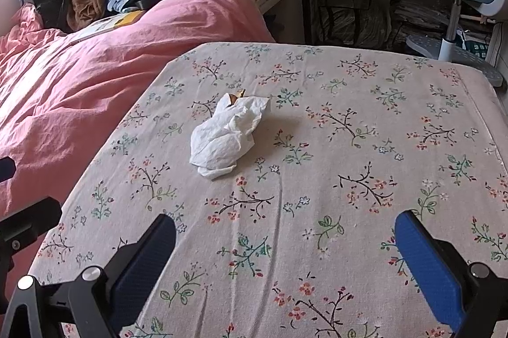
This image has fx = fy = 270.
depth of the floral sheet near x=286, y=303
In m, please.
0.168 m
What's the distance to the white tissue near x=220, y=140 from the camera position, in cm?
26.3 cm
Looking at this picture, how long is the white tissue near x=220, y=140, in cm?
10.0 cm
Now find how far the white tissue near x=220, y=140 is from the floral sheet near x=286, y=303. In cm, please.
16.3 cm
